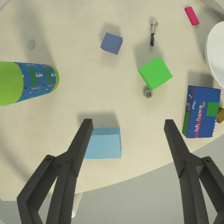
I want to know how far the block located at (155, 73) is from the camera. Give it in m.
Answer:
0.217 metres.
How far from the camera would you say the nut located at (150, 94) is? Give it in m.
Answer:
0.260 metres.
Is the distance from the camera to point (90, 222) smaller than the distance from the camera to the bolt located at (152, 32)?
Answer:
Nope.
